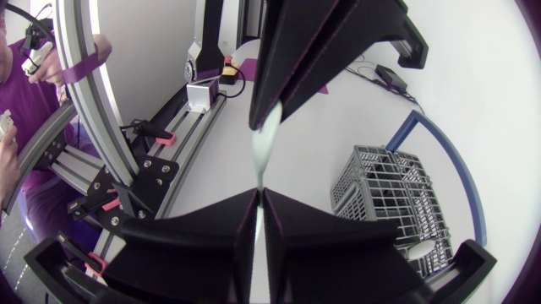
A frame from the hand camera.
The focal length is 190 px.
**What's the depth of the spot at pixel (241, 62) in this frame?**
approximately 79.3 centimetres

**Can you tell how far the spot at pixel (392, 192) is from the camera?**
approximately 20.8 centimetres

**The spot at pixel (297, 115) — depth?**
approximately 52.6 centimetres

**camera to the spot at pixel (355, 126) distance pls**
approximately 52.4 centimetres

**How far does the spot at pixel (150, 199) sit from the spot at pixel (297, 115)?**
approximately 42.0 centimetres

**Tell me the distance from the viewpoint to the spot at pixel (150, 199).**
approximately 23.0 centimetres

